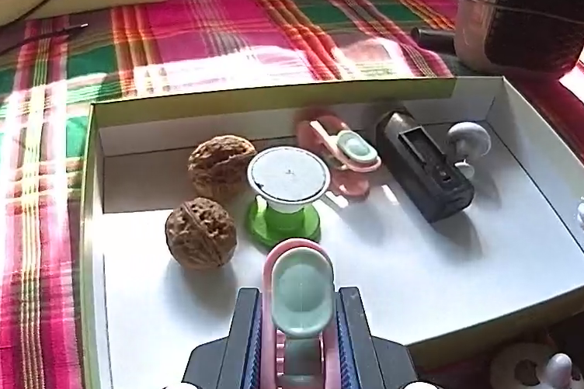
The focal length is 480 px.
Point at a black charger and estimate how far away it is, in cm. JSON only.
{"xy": [425, 164], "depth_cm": 23.2}
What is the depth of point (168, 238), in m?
0.19
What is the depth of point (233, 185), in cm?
21.4
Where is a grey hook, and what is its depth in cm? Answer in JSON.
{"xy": [467, 141], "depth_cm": 25.4}
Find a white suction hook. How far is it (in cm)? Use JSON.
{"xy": [543, 379], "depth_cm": 15.3}
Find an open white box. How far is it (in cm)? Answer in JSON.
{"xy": [530, 150], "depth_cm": 26.1}
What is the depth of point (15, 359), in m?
0.15
